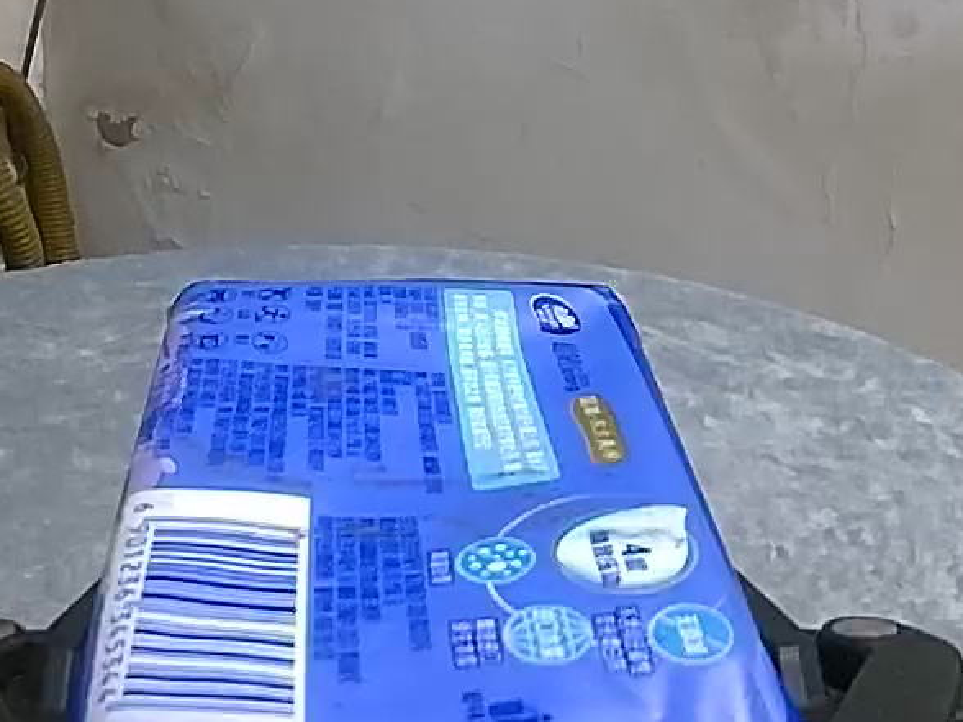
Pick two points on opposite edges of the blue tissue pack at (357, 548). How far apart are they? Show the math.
True size: about 5.7 cm
Endpoints: (112, 548), (723, 548)
Apparent size = 723 - 112 = 611 px
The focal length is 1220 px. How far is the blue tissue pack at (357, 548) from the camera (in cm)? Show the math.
Depth = focal length * true size / apparent size = 1220 * 5.7 / 611 = 11.4 cm
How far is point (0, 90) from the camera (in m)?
1.28
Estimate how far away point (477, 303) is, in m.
0.15
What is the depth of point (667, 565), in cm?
10.9
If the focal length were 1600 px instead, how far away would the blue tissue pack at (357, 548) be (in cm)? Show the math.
Depth = focal length * true size / apparent size = 1600 * 5.7 / 611 = 14.9 cm
